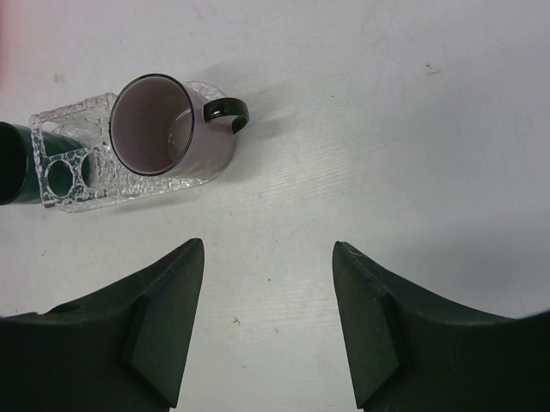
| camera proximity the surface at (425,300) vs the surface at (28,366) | the surface at (28,366) |
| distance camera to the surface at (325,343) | 334 millimeters |
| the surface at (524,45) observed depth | 278 millimeters |
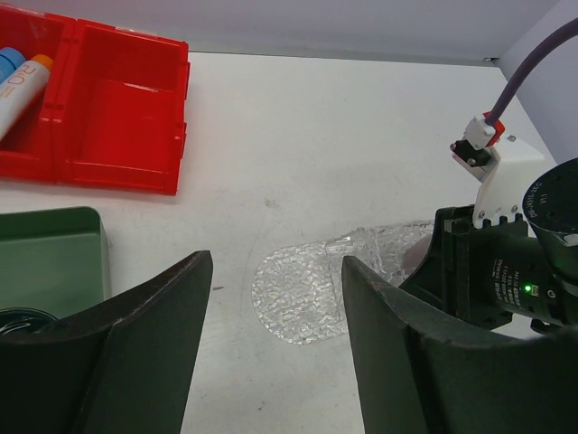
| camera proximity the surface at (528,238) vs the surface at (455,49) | the surface at (528,238) |
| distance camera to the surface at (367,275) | 115 millimeters |
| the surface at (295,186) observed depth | 484 millimeters |
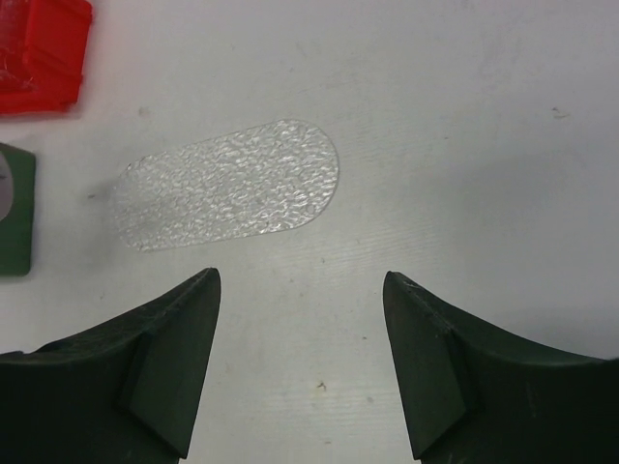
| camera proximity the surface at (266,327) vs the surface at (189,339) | the surface at (189,339) |
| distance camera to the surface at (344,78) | 381 millimeters |
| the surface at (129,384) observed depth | 73 millimeters |
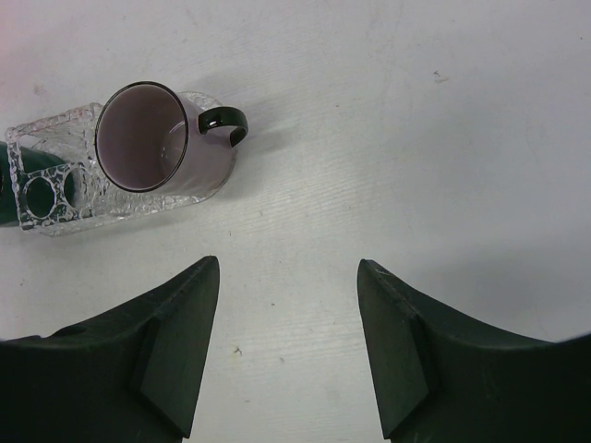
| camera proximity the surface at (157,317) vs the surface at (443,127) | the surface at (157,317) |
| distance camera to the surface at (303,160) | 340 millimeters |
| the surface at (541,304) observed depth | 286 millimeters |
